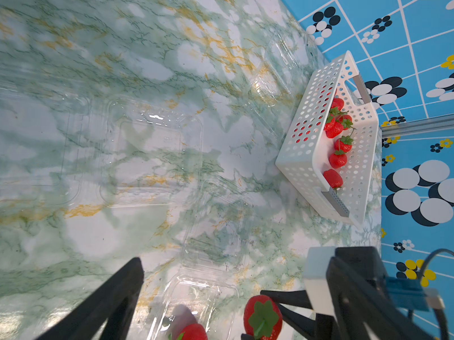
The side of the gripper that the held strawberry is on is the right.
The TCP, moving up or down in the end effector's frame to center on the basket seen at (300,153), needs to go 1.8 inches down.
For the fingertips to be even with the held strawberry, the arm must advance 1.4 inches.
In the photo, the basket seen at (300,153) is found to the right of the gripper.
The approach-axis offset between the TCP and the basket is 8.8 inches.
